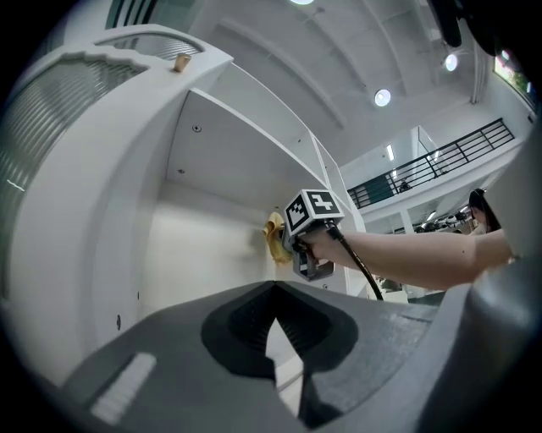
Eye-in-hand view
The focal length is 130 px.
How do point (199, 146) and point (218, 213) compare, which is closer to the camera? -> point (199, 146)
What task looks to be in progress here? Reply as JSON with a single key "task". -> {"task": "wiping the inside of a white cabinet with a cloth"}
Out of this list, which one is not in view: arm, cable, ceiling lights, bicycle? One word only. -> Bicycle
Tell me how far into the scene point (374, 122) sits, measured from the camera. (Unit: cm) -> about 241.8 centimetres
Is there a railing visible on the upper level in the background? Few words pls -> Yes, a black one.
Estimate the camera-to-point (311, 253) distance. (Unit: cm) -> about 24.1 centimetres
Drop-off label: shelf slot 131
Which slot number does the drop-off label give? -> The label gives shelf slot 131.
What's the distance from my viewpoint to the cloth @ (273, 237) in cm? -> about 36.2 centimetres
